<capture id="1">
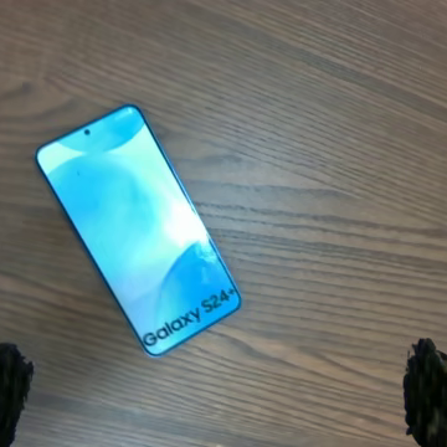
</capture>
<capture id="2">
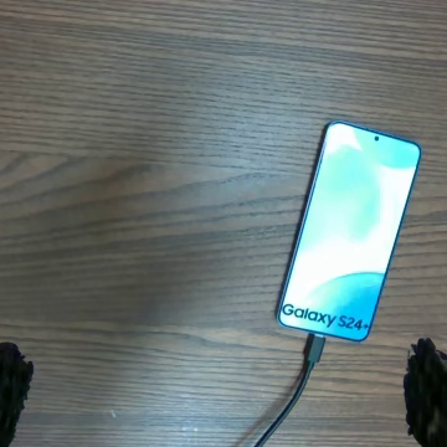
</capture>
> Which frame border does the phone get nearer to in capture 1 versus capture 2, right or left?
Left
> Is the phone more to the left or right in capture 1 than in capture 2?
Left
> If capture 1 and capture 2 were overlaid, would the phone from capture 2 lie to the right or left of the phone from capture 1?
Right
